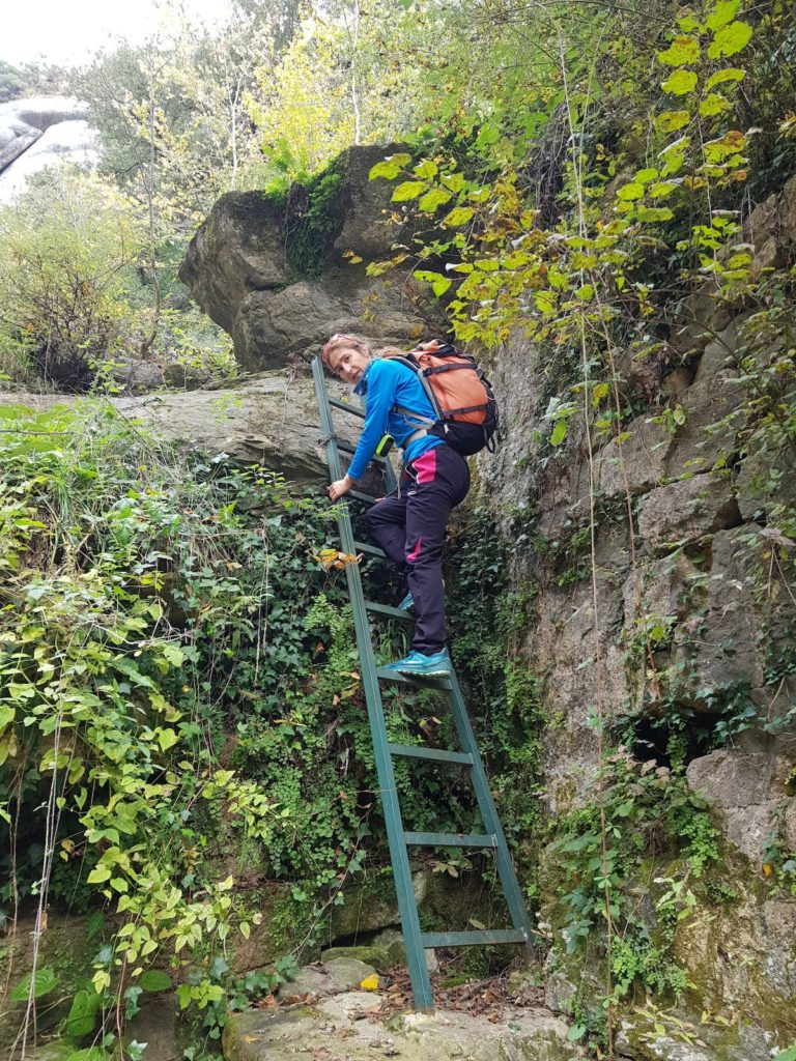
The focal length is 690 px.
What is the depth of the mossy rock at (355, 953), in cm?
344.1
